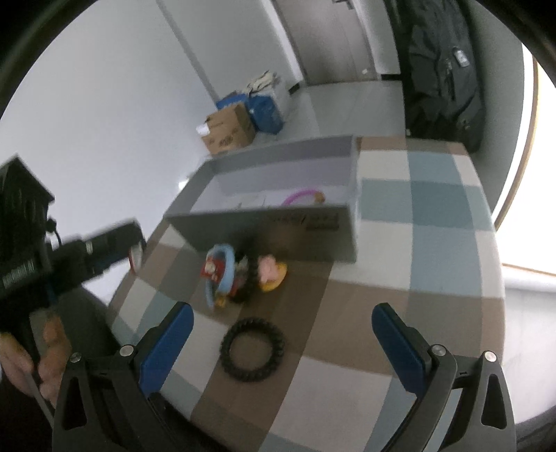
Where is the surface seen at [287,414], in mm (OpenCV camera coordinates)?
(3, 115, 109)

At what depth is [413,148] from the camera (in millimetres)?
222

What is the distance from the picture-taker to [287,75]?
1812 millimetres

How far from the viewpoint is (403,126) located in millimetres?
989

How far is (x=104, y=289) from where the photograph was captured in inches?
29.28

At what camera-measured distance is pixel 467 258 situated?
4.90 inches

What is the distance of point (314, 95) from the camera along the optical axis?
1.737 m

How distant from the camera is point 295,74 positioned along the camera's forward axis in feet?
6.284

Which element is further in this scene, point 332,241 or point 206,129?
point 206,129

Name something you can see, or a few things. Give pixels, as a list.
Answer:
- black coil hair tie [253,349]
- blue ring [222,268]

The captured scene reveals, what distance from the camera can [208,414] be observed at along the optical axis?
4.73 inches

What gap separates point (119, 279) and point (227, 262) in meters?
1.017

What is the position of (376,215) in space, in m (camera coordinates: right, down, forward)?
(0.086, -0.025, 0.185)

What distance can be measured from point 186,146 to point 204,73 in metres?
0.569

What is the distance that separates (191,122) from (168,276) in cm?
117.0

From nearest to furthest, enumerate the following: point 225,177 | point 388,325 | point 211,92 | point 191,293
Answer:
1. point 388,325
2. point 191,293
3. point 225,177
4. point 211,92

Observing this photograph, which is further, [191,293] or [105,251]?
[191,293]

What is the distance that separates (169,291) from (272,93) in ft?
4.769
